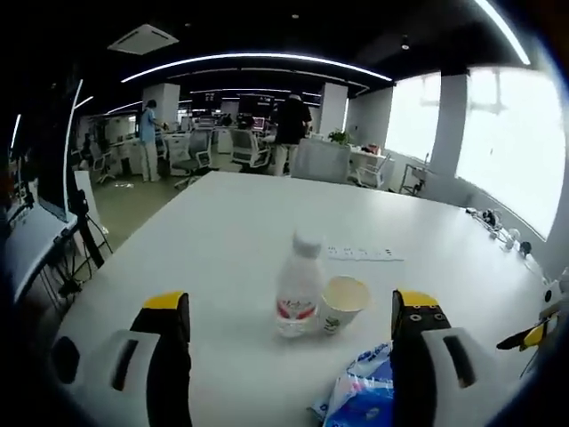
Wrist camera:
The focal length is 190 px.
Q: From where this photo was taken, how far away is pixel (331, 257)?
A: 16.8 in
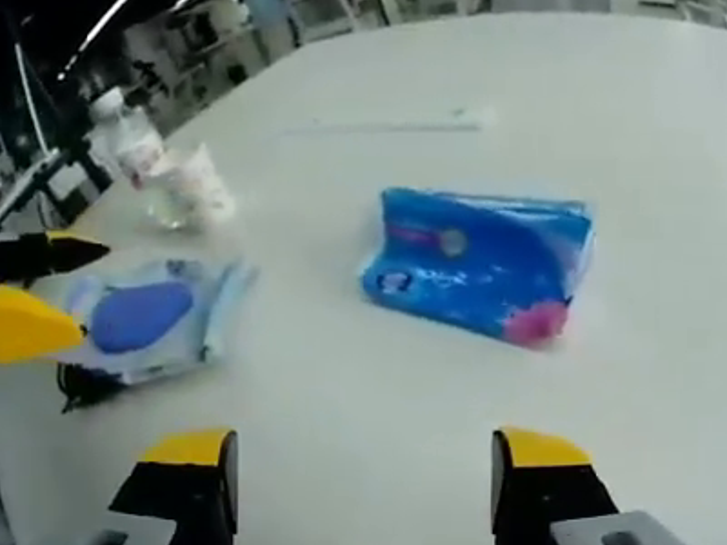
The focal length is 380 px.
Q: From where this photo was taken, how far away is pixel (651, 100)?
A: 11.6 in
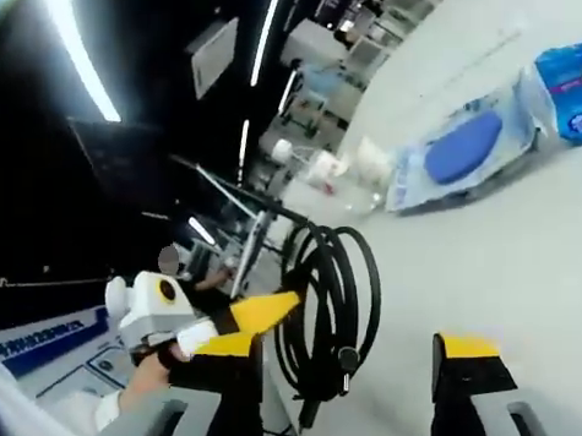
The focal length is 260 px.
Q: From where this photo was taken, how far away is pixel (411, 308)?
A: 8.2 in
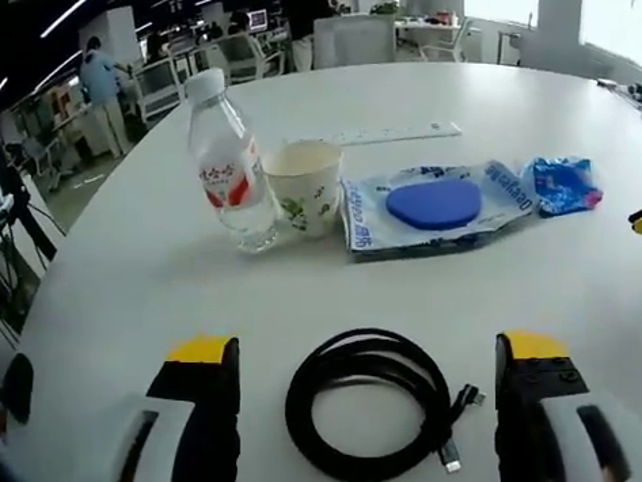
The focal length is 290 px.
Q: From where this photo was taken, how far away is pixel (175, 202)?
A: 15.3 in
